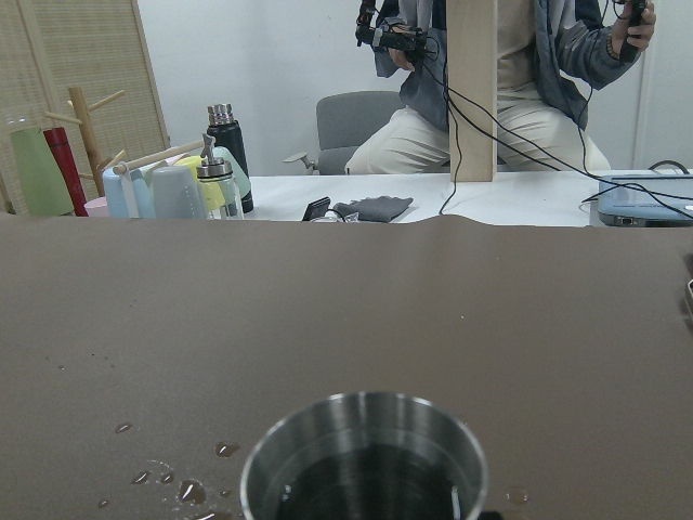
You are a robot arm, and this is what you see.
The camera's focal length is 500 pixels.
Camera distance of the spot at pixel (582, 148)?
The spot at pixel (582, 148) lies at roughly 1.245 metres from the camera.
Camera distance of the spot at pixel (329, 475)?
The spot at pixel (329, 475) lies at roughly 0.120 metres from the camera.
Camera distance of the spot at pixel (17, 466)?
The spot at pixel (17, 466) lies at roughly 0.276 metres from the camera.
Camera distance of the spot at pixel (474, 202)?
The spot at pixel (474, 202) lies at roughly 1.003 metres from the camera.
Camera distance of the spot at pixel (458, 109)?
The spot at pixel (458, 109) lies at roughly 1.089 metres from the camera.
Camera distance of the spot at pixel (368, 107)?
The spot at pixel (368, 107) lies at roughly 2.324 metres from the camera.
